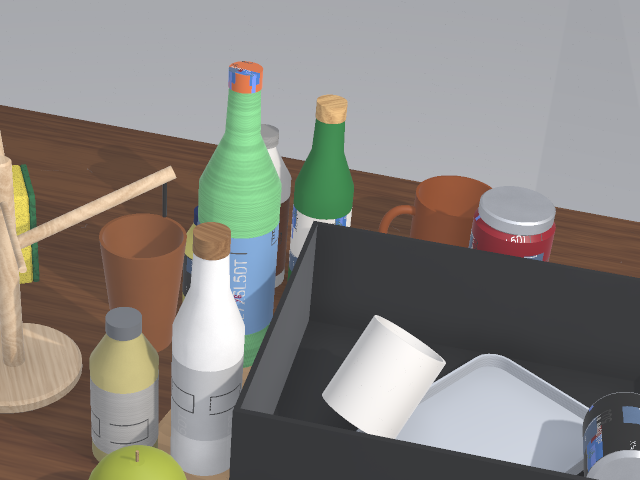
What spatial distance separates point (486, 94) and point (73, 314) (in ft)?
7.712

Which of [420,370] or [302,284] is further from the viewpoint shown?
[302,284]

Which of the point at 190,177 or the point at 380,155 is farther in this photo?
the point at 380,155

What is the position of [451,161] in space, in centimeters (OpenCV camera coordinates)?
(33.3, -19.9, 305.0)

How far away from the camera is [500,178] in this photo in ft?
9.823

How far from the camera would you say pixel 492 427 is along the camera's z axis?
1.119m

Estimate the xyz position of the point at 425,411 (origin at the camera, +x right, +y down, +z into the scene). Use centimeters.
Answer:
(9.9, 16.1, 113.1)

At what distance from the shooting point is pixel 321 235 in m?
1.189

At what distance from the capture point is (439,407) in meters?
1.138

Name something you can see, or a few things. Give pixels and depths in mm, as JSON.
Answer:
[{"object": "bottle", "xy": [123, 385], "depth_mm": 994}, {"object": "cup", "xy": [145, 275], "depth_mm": 1055}]

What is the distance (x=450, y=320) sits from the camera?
3.965 ft

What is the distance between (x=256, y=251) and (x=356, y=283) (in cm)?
14.4

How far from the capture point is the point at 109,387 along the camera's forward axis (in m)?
0.996

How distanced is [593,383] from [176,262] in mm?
435

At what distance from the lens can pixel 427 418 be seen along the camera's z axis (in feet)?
3.684

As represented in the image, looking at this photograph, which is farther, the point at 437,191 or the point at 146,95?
the point at 146,95

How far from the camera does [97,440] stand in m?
1.037

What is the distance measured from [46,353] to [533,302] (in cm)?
47.3
